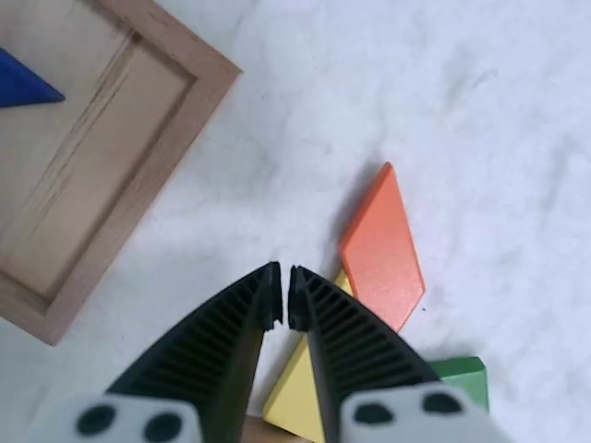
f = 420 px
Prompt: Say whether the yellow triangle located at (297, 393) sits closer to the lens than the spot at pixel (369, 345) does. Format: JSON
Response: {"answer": false}

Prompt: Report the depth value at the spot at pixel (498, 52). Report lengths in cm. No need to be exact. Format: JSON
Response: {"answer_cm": 14}

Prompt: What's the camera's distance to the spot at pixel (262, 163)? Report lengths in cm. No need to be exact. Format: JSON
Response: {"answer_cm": 14}

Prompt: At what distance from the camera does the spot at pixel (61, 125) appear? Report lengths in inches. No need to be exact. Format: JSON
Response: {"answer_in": 5}

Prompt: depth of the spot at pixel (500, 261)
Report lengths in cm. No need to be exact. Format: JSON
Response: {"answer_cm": 15}

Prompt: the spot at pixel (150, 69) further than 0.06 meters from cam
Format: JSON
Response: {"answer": true}

